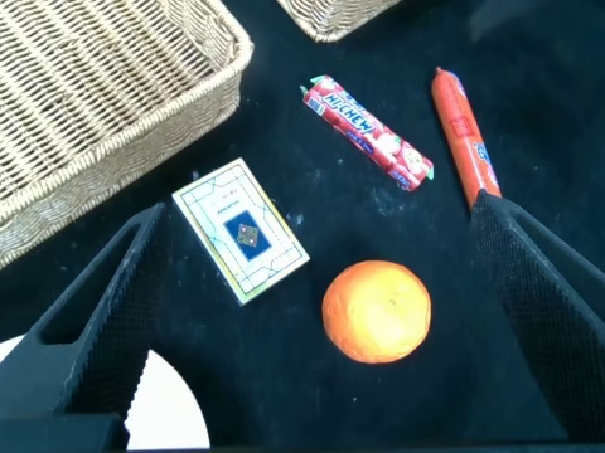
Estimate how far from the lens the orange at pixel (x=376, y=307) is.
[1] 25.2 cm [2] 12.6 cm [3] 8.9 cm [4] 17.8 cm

1

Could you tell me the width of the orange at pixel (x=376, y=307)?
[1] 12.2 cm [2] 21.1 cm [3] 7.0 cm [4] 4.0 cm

3

